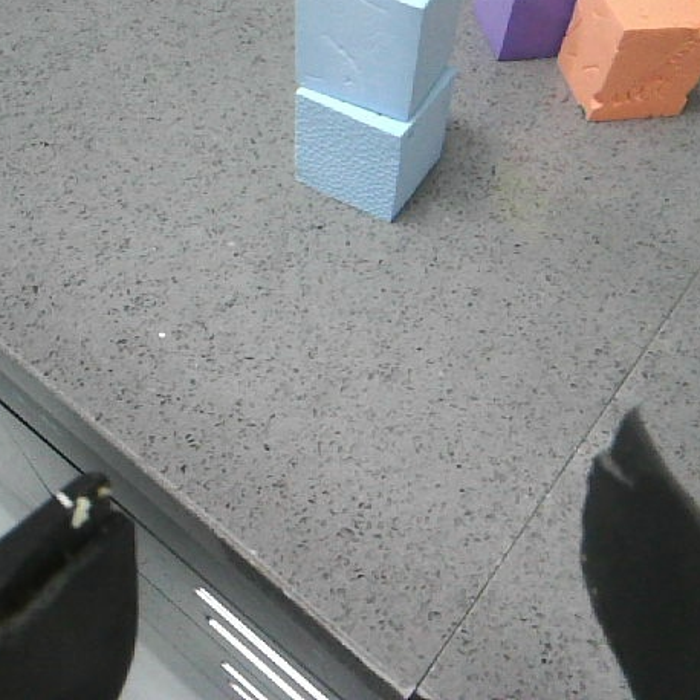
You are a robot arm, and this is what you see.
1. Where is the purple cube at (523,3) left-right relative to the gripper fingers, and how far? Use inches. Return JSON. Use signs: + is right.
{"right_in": 4.1}
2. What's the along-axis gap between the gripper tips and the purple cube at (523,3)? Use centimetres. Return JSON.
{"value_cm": 39.2}
